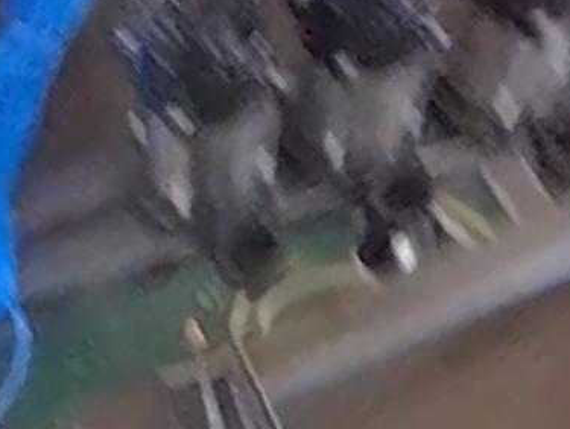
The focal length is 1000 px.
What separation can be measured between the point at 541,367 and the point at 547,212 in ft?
0.703

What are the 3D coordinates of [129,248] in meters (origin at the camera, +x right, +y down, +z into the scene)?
(-0.118, 0.026, 0.762)

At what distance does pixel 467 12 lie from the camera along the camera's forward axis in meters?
0.743

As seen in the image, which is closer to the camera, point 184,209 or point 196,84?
point 196,84

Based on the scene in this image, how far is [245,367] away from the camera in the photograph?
697 mm

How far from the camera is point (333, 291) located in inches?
30.61

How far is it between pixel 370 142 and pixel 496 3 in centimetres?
13.9

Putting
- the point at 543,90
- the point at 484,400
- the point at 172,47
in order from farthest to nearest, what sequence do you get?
the point at 484,400 > the point at 543,90 > the point at 172,47

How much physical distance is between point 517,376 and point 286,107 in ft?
1.259

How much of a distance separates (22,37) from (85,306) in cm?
24.1

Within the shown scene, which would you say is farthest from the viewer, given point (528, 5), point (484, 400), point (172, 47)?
point (484, 400)

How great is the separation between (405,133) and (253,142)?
12.0 cm

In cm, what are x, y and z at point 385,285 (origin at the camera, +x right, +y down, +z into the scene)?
(7.6, 5.4, 77.5)

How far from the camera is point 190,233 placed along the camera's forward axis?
75.1 cm

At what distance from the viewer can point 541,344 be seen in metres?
0.971

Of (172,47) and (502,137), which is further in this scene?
(502,137)

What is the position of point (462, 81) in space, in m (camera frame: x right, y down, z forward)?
(0.139, -0.104, 0.786)

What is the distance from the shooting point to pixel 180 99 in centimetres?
66.5

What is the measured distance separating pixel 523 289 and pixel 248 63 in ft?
1.063

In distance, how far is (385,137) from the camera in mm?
769

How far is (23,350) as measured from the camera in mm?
741

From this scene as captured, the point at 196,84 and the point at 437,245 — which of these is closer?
the point at 196,84

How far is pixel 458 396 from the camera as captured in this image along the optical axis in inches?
39.22
